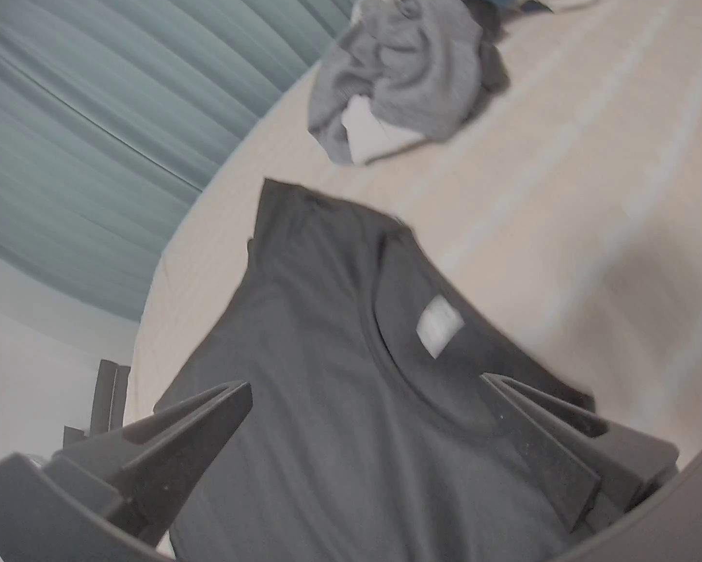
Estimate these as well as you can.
From the lens, the spot at (x=329, y=129) is about 0.294 metres away.
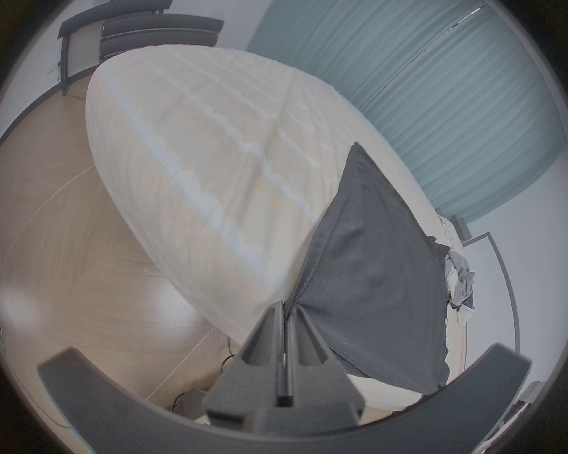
From the lens, the spot at (x=258, y=155) is about 0.152 metres away.
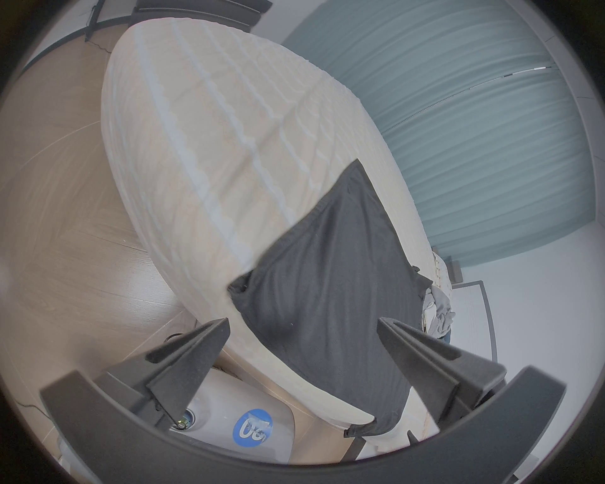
From the lens, the spot at (x=288, y=157) is about 0.219 metres away.
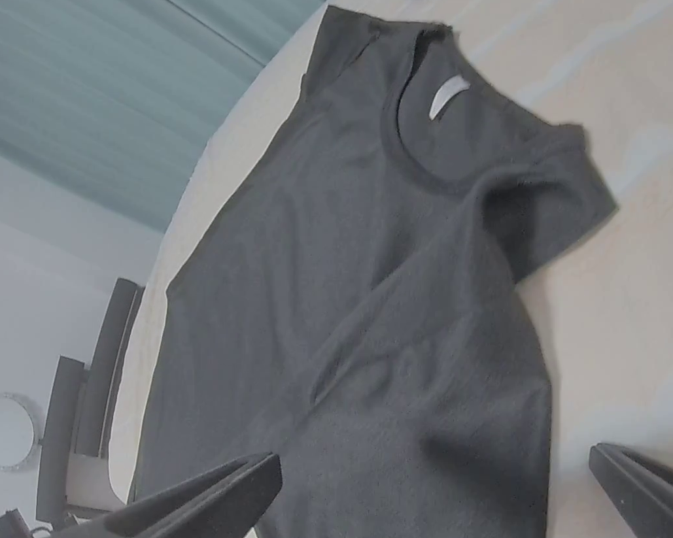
From the lens, the spot at (x=362, y=55) is about 0.329 metres away.
